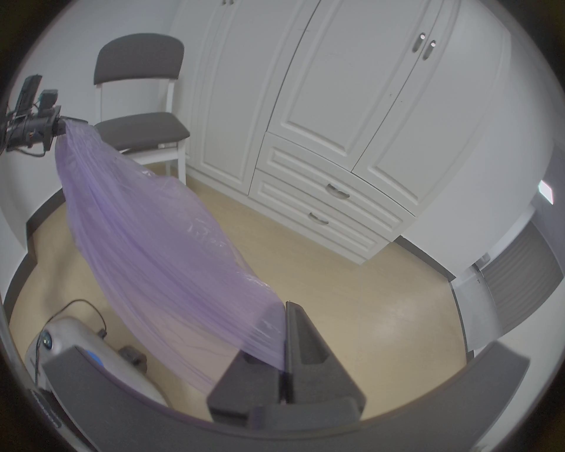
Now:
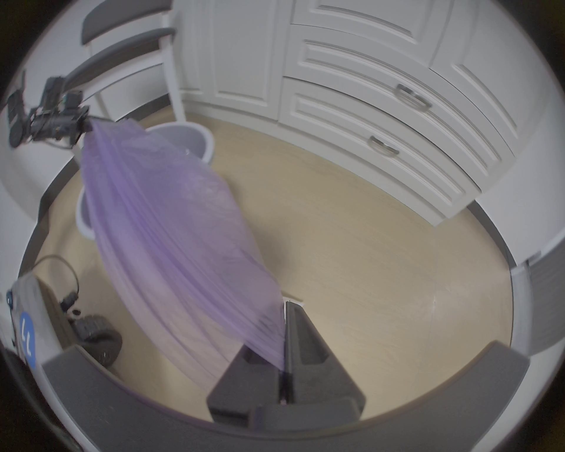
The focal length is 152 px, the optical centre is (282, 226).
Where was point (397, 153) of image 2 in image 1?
[327, 223]
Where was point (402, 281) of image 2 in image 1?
[332, 304]
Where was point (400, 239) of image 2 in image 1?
[331, 277]
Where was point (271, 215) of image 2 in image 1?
[246, 268]
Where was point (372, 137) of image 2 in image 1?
[310, 213]
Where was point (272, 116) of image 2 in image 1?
[244, 191]
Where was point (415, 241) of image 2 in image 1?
[343, 277]
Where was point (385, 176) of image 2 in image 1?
[320, 236]
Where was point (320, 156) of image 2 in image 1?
[277, 222]
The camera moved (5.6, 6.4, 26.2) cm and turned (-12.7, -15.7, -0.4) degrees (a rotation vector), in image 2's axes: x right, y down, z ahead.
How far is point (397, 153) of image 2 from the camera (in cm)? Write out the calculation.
In image 1: (327, 223)
Lens distortion: too large to triangulate
Estimated depth ≈ 39.1 cm
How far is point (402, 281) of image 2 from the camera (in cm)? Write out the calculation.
In image 1: (332, 304)
Lens distortion: too large to triangulate
Estimated depth ≈ 36.3 cm
